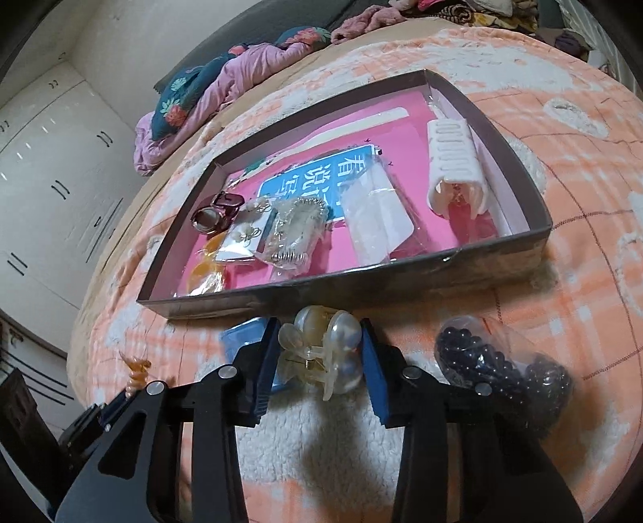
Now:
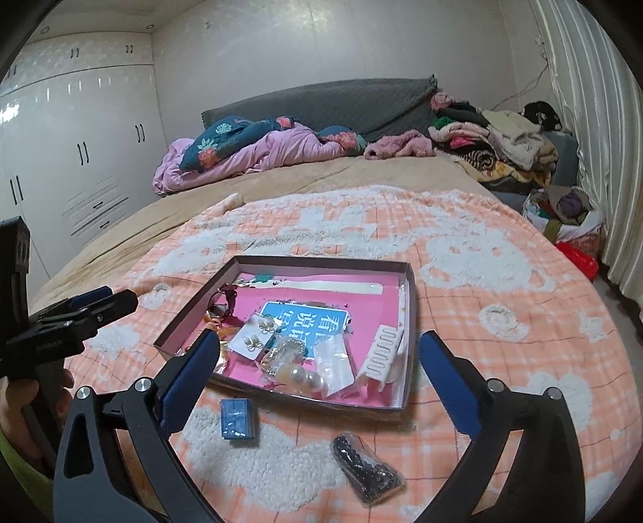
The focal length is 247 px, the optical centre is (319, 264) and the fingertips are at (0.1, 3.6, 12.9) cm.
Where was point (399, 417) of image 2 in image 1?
[538, 256]
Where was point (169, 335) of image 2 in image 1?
[155, 280]
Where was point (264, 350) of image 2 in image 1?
[265, 234]
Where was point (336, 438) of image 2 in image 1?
[442, 334]
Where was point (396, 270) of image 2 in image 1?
[413, 84]
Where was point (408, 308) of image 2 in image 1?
[454, 112]
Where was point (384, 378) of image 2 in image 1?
[480, 177]
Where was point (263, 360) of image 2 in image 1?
[266, 245]
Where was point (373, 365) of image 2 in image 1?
[450, 164]
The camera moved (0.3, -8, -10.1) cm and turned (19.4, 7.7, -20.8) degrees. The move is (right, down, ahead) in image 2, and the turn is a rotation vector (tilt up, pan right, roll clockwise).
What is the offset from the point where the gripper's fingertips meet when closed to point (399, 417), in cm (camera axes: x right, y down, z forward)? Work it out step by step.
In image 1: (538, 256)
Lens distortion: too large to triangulate
Estimated depth ≈ 17.6 cm
Right of the camera ≈ 6.9 cm
Down from the camera ≈ 13.2 cm
Offset = (right, down, depth) - fingertips = (6.9, 13.2, 17.6) - (0.1, 3.6, 12.9) = (6.8, 9.6, 4.7) cm
Between the fingers? no
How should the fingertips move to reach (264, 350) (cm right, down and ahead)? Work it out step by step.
In image 1: (265, 234)
Lens distortion: too large to triangulate
Estimated depth ≈ 27.5 cm
Right of the camera ≈ -6.5 cm
Down from the camera ≈ 10.2 cm
Offset = (right, down, depth) - fingertips = (-6.5, 10.2, 27.5) - (0.1, 3.6, 12.9) = (-6.6, 6.6, 14.6) cm
Between the fingers? no
